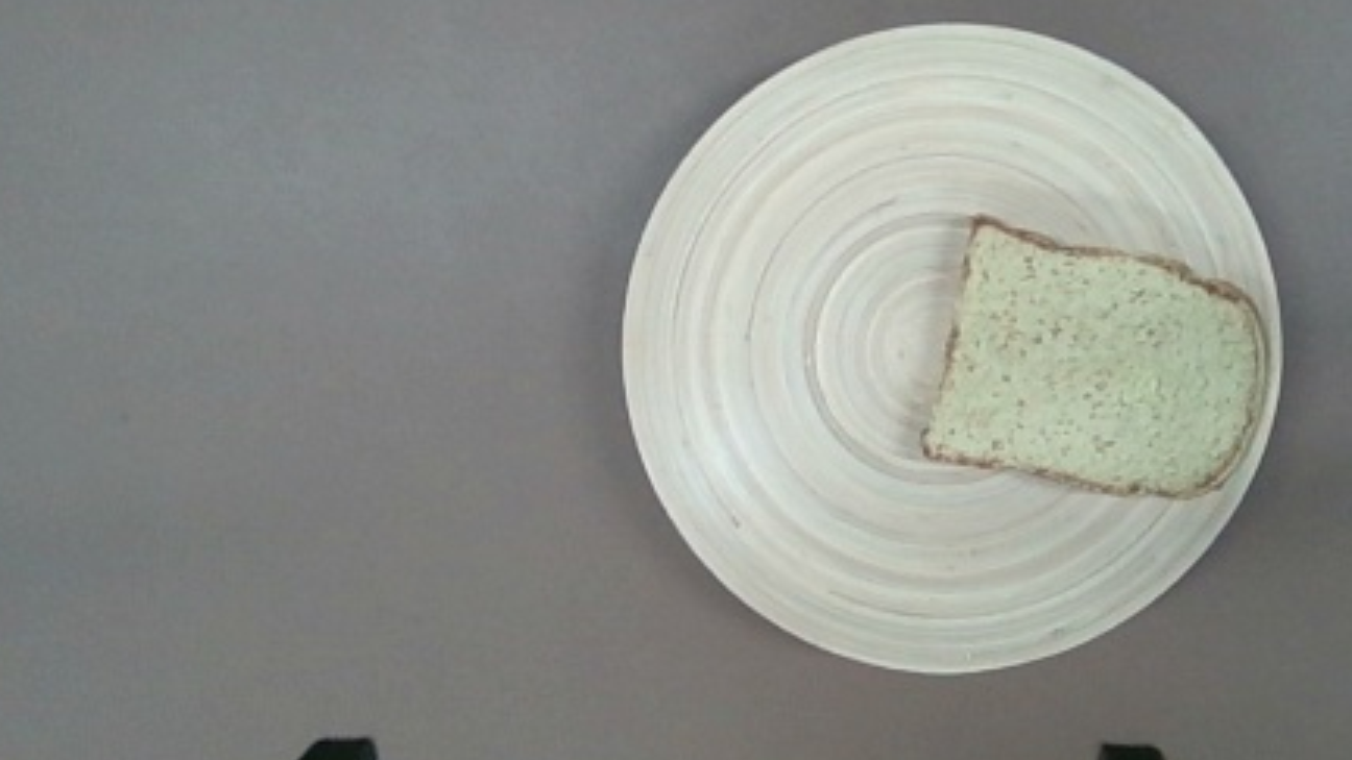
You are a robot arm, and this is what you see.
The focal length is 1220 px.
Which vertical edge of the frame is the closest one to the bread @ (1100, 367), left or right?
Right.
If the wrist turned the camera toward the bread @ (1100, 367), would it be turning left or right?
Right.
